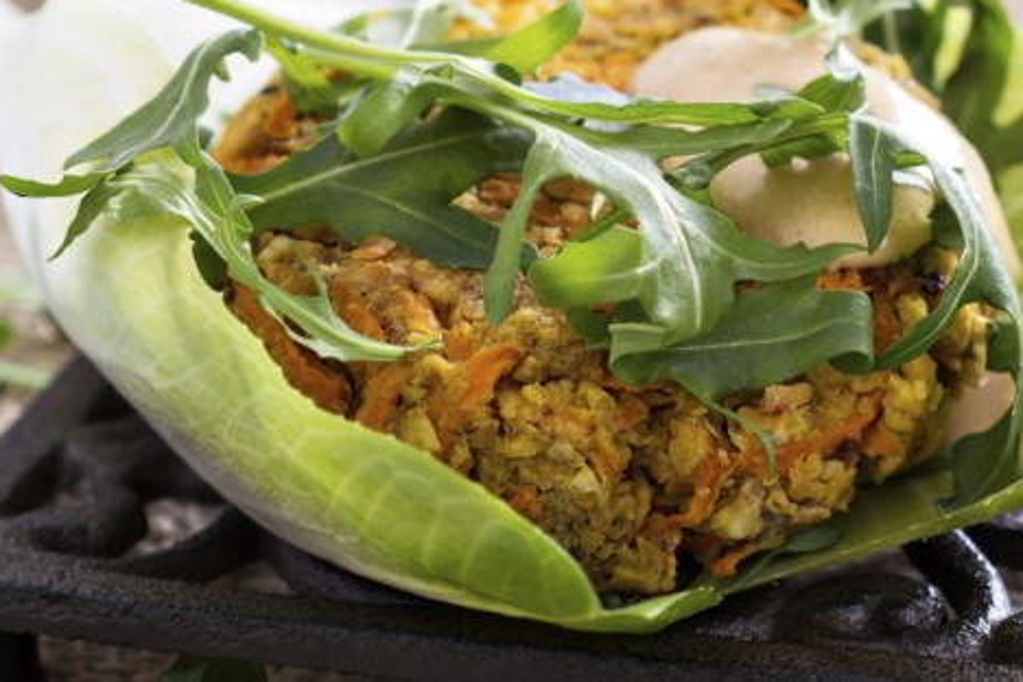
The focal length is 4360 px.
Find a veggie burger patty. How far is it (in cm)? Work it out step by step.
Position in the image: (558, 385)
Endpoints: (217, 156), (895, 473)
Apparent span = sqrt((895 - 217)^2 + (473 - 156)^2) = 748 px
True span ≈ 7.4 cm
Distance from the camera = focal length * true span / apparent span = 4360 * 7.4 / 748 = 43.1 cm
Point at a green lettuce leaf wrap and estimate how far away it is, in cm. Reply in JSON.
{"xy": [422, 523], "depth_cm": 42.1}
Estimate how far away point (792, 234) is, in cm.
44.1
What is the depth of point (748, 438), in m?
0.431
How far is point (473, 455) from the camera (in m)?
0.431
